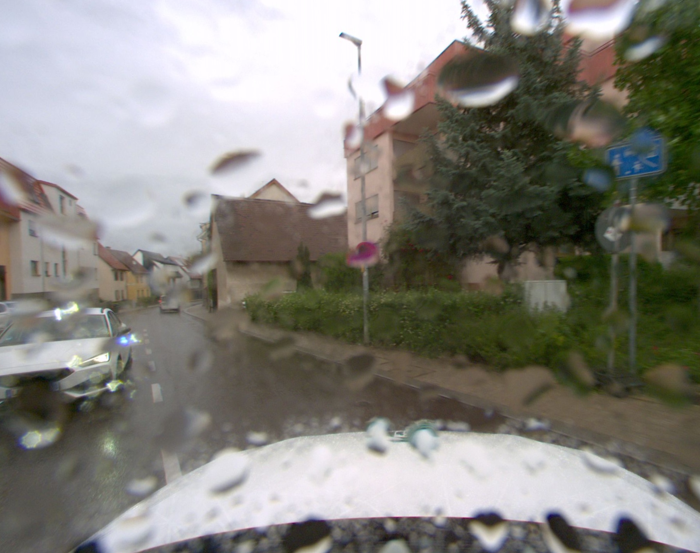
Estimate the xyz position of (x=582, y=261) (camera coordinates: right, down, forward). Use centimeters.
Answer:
(826, -54, 1237)

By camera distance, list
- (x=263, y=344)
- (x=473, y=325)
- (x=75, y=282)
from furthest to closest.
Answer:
(x=75, y=282) → (x=263, y=344) → (x=473, y=325)

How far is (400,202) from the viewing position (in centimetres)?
1065

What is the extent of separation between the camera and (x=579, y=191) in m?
7.20

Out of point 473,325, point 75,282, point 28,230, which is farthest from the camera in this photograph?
point 75,282

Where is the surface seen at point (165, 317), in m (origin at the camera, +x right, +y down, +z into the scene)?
(-18.23, 4.13, 40.60)

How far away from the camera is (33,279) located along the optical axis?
30.3 meters

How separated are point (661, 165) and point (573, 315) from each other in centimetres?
274

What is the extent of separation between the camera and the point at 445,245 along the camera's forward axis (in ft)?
32.2

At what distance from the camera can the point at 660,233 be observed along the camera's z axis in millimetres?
12692

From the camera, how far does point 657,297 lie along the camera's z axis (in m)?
7.07

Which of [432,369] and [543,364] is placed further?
[432,369]

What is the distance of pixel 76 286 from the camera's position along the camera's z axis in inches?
1583

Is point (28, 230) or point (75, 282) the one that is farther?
point (75, 282)

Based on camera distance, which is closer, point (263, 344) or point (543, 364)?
point (543, 364)

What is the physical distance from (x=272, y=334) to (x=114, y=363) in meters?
8.54

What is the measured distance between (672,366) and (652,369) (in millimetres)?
278

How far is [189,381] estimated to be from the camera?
285 inches

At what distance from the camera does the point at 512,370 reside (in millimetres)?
6031

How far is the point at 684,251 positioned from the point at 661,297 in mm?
8916

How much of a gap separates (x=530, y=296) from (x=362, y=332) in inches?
192

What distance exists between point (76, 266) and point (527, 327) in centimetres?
4534

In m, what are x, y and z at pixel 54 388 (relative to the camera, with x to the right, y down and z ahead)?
(-4.30, 1.65, 6.14)
